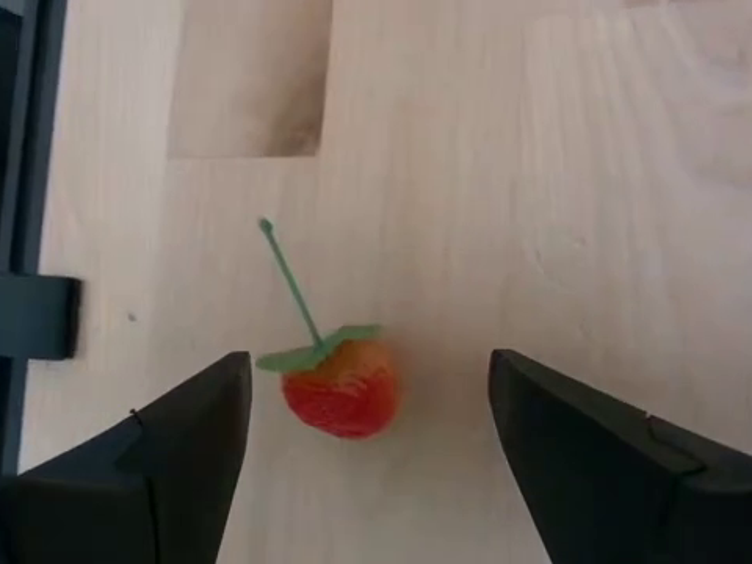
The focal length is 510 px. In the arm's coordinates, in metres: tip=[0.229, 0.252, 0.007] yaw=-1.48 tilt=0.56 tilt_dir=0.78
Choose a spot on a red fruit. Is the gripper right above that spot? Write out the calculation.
Red fruit: at (340, 394)
Where the gripper would land: (367, 370)
Offset right in the image: about -0.005 m
Offset up in the image: about -0.005 m
Image right, in the arm's axes = (cos(yaw), sin(yaw)) = (cos(-1.48), sin(-1.48)) = (0.091, -0.996)
Image up, in the arm's axes = (-sin(yaw), cos(yaw)) = (0.996, 0.091)
Move = offset right * image right + offset up * image up = -0.005 * (0.091, -0.996) + (-0.005) * (0.996, 0.091) = (-0.005, 0.005) m
Target = tip + move = (0.229, 0.252) + (-0.005, 0.005) = (0.224, 0.257) m
Length of the move = sqrt((-0.005)^2 + 0.005^2) = 0.007 m
Lined up (within 0.02 m)? 0.007 < 0.02, so yes
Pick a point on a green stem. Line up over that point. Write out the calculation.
Green stem: at (263, 221)
Where the gripper would land: (367, 370)
Offset right in the image: about -0.032 m
Offset up in the image: about 0.037 m
Image right, in the arm's axes = (cos(yaw), sin(yaw)) = (cos(-1.48), sin(-1.48)) = (0.091, -0.996)
Image up, in the arm's axes = (-sin(yaw), cos(yaw)) = (0.996, 0.091)
Move = offset right * image right + offset up * image up = -0.032 * (0.091, -0.996) + 0.037 * (0.996, 0.091) = (0.034, 0.035) m
Target = tip + move = (0.229, 0.252) + (0.034, 0.035) = (0.263, 0.287) m
Length of the move = sqrt(0.034^2 + 0.035^2) = 0.049 m
Already lined up (within 0.02 m)? 0.049 >= 0.02, so no
